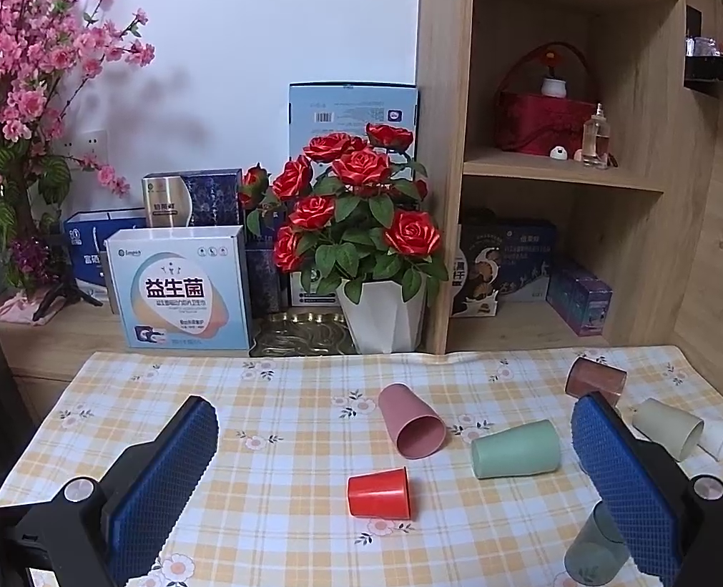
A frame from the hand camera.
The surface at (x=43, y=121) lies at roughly 77 cm from the camera.
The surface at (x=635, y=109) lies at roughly 71 cm from the camera.
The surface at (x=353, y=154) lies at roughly 59 cm from the camera.
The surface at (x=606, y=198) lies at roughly 85 cm from the camera.
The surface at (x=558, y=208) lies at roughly 102 cm from the camera.
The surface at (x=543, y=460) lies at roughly 49 cm from the camera.
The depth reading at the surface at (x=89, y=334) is 87 cm.
